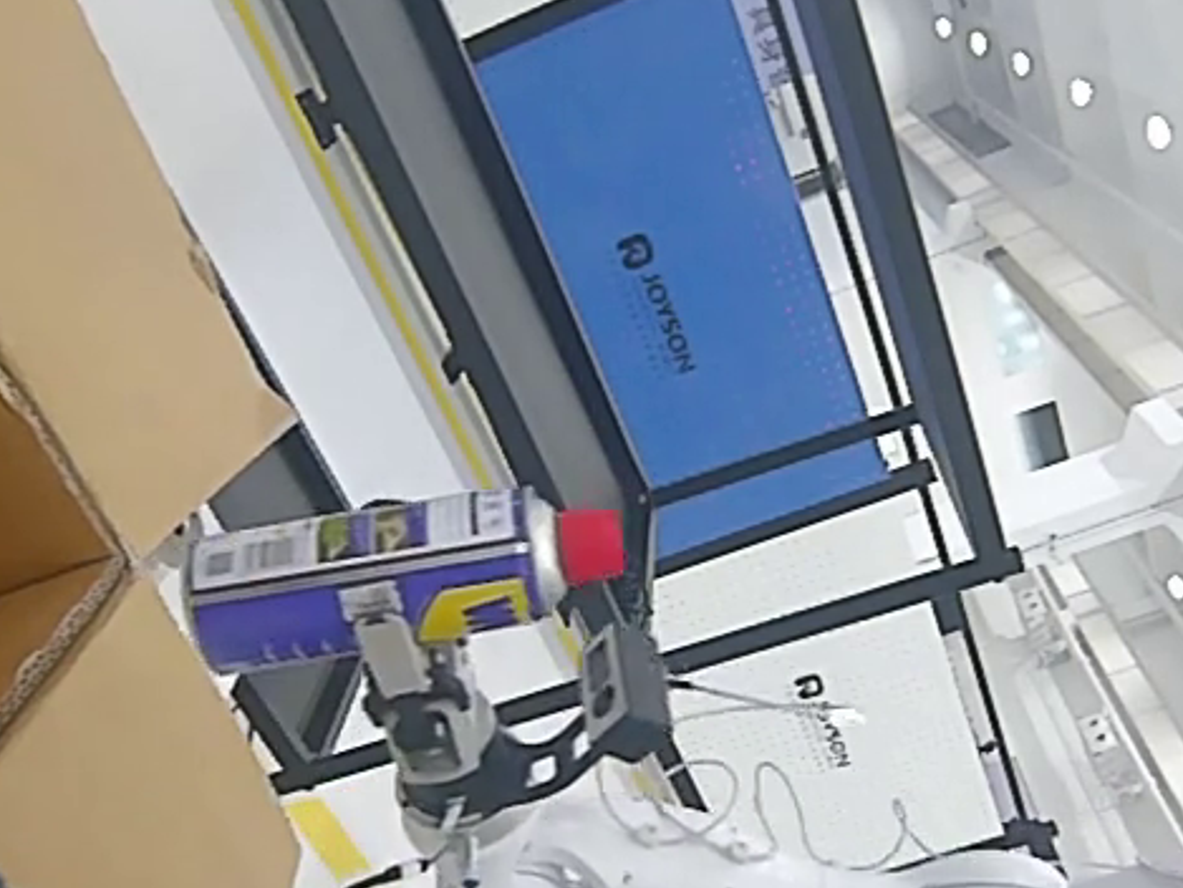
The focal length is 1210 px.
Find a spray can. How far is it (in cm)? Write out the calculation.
Pixel: (490, 558)
Opposite edges: (395, 502), (414, 632)
Size in pixels = sqrt((414 - 395)^2 + (632 - 502)^2) = 131 px
Physical size ≈ 5.8 cm
Distance = focal length * physical size / size in pixels = 1210 * 5.8 / 131 = 53.6 cm
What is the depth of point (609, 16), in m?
2.783
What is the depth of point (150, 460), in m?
0.402
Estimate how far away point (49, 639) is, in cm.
33.4
